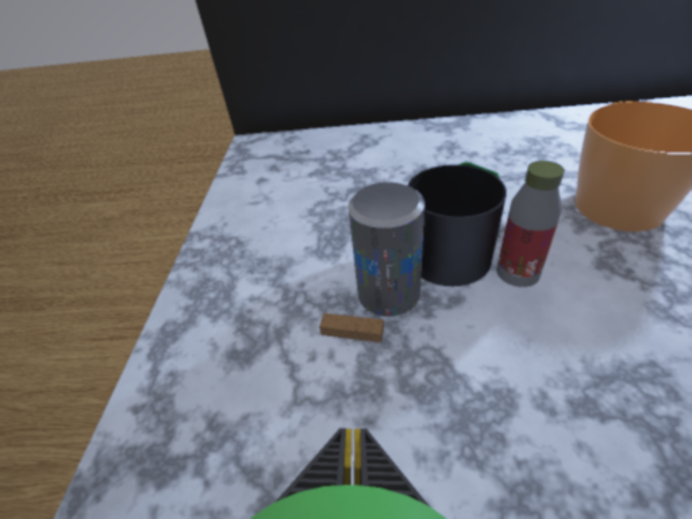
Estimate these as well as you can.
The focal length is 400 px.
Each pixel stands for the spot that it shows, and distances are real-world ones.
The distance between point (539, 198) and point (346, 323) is 21 cm.
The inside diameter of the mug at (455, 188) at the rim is 9 cm.
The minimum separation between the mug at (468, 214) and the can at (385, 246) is 1 cm.
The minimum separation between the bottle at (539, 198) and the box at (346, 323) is 14 cm.
